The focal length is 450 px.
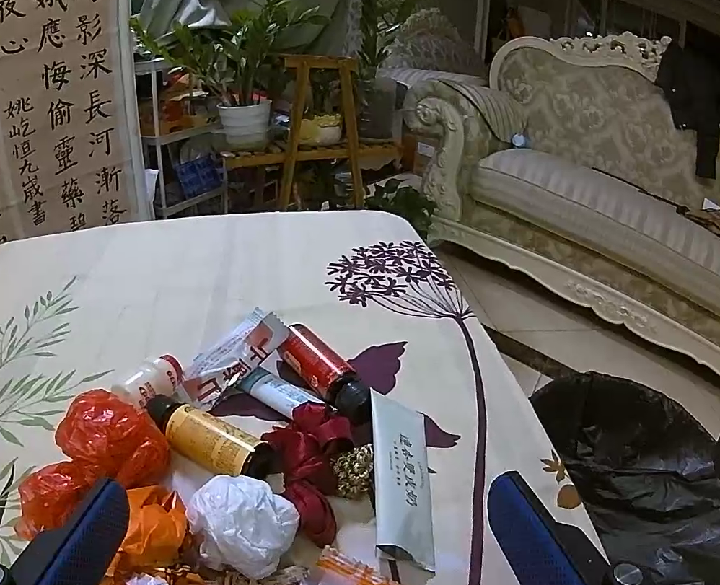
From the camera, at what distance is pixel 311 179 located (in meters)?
1.36

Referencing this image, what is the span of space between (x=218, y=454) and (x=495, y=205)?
151.1 centimetres

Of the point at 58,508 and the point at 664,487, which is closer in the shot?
the point at 58,508

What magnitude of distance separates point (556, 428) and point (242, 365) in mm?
329

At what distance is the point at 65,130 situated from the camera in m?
0.79

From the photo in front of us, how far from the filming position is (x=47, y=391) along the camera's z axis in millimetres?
220

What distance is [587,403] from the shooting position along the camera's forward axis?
0.41 metres

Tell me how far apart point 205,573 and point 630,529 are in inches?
15.00

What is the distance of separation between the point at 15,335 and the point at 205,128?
1206mm

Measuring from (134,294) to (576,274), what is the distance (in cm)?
148.3

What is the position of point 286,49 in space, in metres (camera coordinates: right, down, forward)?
(-0.231, -0.874, 1.390)

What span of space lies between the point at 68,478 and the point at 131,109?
3.367ft

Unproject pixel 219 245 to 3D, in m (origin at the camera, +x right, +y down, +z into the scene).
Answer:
(-0.128, -0.046, 0.394)

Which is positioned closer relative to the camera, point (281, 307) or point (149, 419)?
point (149, 419)

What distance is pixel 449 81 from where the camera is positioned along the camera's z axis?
1491mm

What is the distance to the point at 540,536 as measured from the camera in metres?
0.08

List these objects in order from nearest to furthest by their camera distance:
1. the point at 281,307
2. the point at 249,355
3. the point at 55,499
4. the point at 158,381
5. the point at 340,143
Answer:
the point at 55,499, the point at 158,381, the point at 249,355, the point at 281,307, the point at 340,143

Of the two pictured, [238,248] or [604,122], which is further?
[604,122]

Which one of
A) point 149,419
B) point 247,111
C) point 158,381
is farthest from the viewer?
point 247,111

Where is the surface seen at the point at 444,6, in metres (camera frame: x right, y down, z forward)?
(0.866, -2.712, 3.482)

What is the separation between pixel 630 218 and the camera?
4.148ft

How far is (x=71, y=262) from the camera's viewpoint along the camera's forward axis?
1.179ft

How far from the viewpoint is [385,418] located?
210 millimetres
